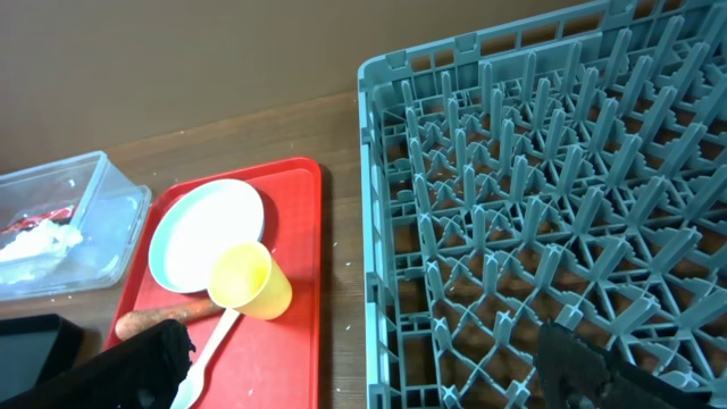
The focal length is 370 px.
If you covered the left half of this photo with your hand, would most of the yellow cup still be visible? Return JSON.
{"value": "no"}
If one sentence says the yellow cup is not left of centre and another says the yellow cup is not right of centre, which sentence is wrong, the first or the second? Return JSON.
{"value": "the first"}
